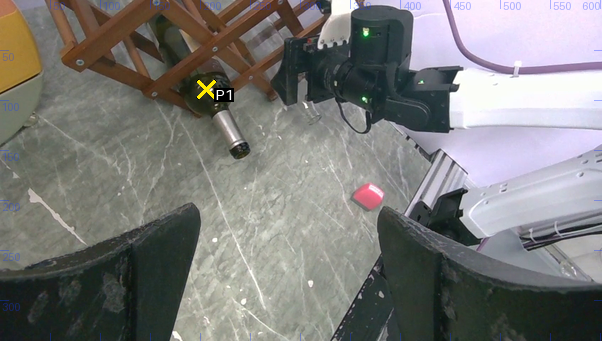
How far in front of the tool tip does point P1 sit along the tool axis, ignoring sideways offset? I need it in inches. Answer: 11.2 inches
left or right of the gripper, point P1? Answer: left
